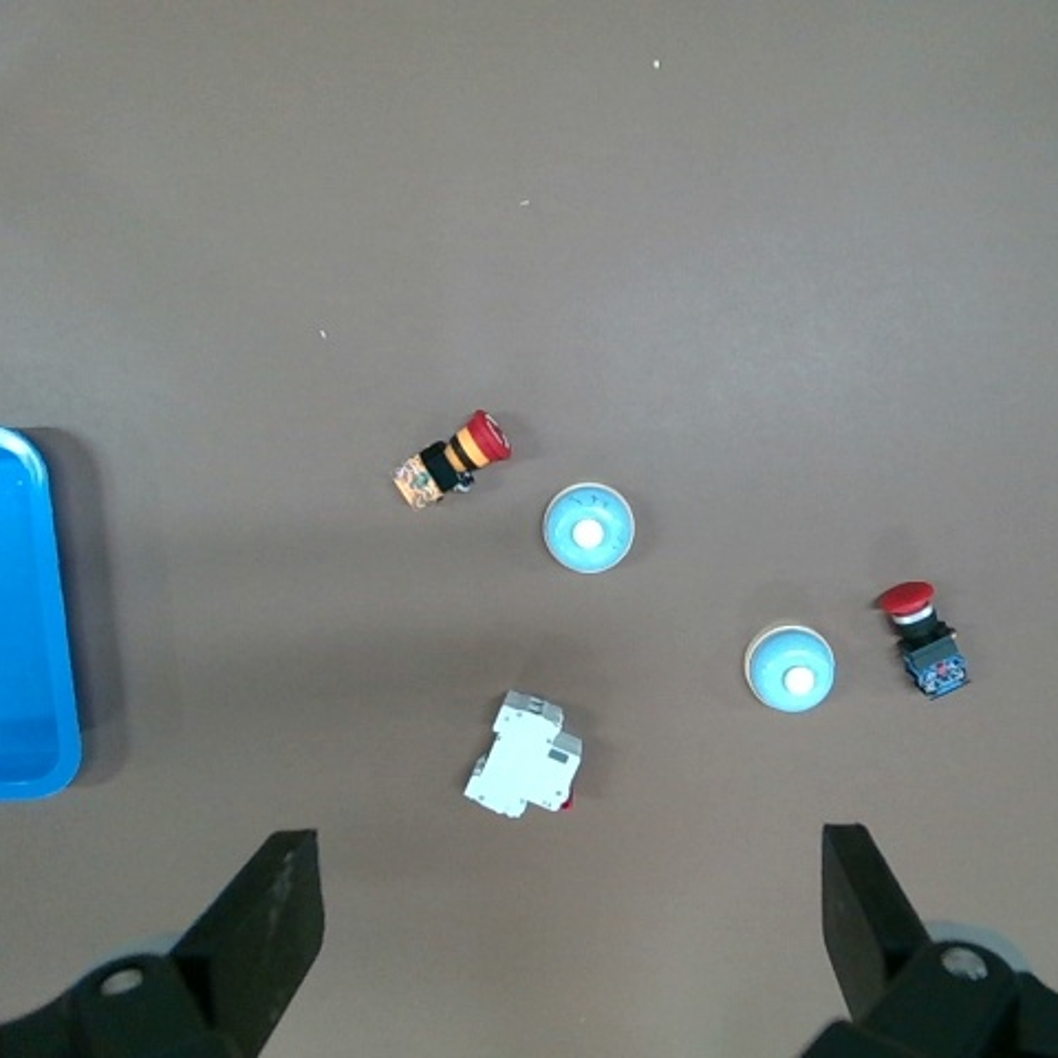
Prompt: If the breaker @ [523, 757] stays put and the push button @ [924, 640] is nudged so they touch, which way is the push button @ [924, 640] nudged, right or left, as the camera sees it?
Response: left

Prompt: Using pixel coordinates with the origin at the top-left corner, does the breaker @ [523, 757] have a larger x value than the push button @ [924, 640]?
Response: no

